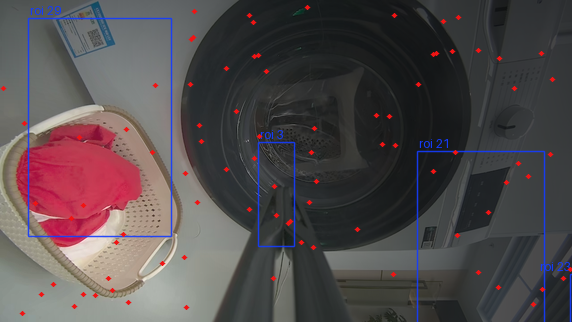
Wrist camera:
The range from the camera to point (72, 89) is 37.0 centimeters.
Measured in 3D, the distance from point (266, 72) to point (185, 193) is 29.2 centimeters.
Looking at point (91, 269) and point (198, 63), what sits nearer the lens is point (198, 63).
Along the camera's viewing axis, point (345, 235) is 44.9 centimeters out.
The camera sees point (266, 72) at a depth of 35.1 centimeters.
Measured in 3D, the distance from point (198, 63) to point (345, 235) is 40.5 centimeters.
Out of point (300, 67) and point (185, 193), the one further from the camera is point (185, 193).
